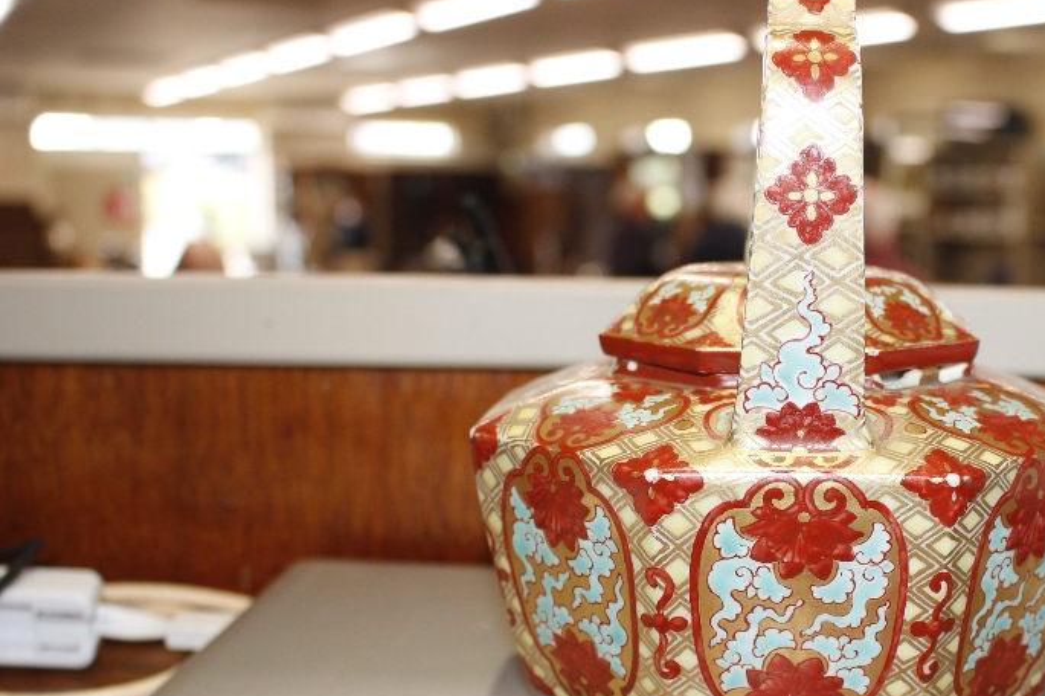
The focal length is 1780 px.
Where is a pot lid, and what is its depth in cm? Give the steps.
Position in the image: (713, 324)
Edges: (609, 327), (978, 342)
Size in the image = sqrt((978 - 609)**2 + (342 - 327)**2) = 369 px
Physical size ~ 9.0 cm
Distance = focal length * physical size / size in the image = 1780 * 9.0 / 369 = 43.4 cm
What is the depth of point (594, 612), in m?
0.415
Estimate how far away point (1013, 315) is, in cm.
57.8
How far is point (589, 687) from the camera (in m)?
0.428
